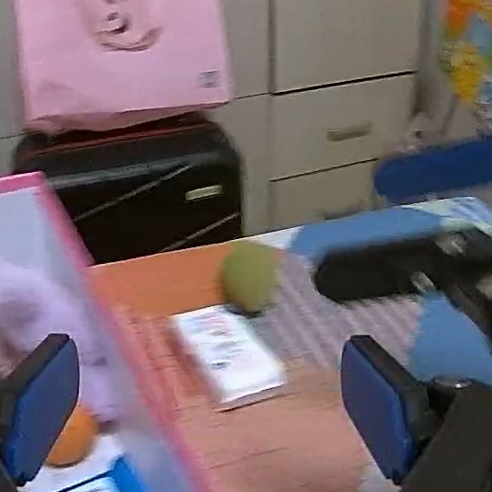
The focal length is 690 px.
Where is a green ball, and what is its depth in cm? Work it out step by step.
Location: (251, 275)
Endpoints: (219, 268), (277, 287)
Apparent span = sqrt((277 - 219)^2 + (287 - 268)^2) = 61 px
Actual span: about 4.3 cm
Distance = focal length * actual span / apparent span = 690 * 4.3 / 61 = 48.6 cm
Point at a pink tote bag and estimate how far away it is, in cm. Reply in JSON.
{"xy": [118, 36], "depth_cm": 101.8}
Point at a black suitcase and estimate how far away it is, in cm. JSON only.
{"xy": [131, 192], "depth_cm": 101.4}
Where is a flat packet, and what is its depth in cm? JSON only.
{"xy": [228, 358], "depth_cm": 41.2}
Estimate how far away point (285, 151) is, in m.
1.365
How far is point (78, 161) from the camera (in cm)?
101.6
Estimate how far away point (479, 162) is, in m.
0.233
